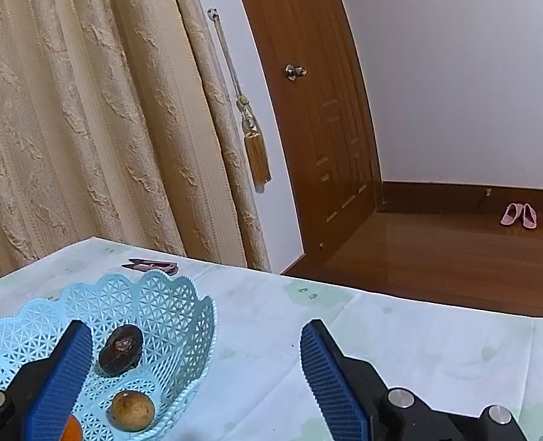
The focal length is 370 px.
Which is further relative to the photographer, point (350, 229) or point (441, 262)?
point (350, 229)

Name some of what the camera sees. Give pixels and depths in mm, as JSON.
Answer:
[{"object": "wooden floor", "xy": [495, 272], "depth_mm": 1512}, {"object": "dark fruit", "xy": [121, 347], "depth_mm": 238}, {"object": "blue lattice basket", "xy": [174, 319], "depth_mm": 262}, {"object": "brown fruit", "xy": [130, 410], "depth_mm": 185}]

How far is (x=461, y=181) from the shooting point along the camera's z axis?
2.083 m

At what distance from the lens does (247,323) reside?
0.290m

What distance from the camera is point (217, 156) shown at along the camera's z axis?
1002mm

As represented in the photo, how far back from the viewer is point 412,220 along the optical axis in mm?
2201

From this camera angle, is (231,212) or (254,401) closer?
(254,401)

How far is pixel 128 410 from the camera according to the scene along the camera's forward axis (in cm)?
18.5

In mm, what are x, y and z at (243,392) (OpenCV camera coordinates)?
(-14, 110, 217)

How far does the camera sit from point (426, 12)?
5.854 feet

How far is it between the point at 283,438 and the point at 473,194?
229.8cm

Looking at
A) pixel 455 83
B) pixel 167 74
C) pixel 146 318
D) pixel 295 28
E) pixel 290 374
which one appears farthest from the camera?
pixel 455 83

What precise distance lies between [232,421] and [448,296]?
4.924ft

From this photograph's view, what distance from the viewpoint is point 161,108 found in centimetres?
89.1

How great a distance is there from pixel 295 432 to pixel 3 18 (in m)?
0.957

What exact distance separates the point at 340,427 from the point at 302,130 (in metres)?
1.631

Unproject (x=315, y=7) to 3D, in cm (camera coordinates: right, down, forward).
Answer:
(29.3, -115.0, 175.7)

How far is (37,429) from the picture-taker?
58mm
